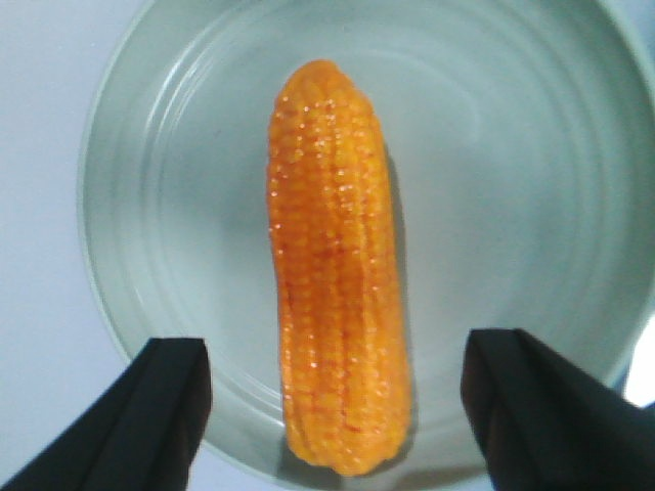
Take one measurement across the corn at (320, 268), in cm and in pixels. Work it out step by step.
True size ≈ 3.8 cm
Edges: (275, 272), (396, 263)
Apparent size = √((396 - 275)² + (272 - 263)²) = 121 px
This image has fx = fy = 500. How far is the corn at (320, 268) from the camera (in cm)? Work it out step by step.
Distance = focal length · true size / apparent size = 500 · 3.8 / 121 = 15.7 cm
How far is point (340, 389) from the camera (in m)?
0.155
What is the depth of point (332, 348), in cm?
15.5
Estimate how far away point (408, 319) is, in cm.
18.3
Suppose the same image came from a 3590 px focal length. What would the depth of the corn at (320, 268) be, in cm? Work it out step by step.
Distance = focal length · true size / apparent size = 3590 · 3.8 / 121 = 112.7 cm
